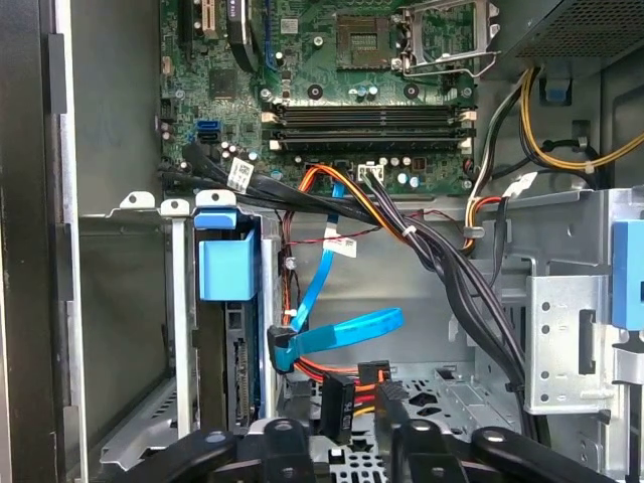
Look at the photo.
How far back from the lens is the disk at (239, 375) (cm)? Estimated at 18.2 cm.
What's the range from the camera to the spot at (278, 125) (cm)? Roughly 30.2 cm from the viewpoint.
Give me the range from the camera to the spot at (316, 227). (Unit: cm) 31.2 cm, roughly.
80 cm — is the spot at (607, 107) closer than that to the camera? yes
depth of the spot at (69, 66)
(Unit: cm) 16.0 cm, roughly.
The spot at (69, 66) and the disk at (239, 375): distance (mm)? Just about 149 mm.
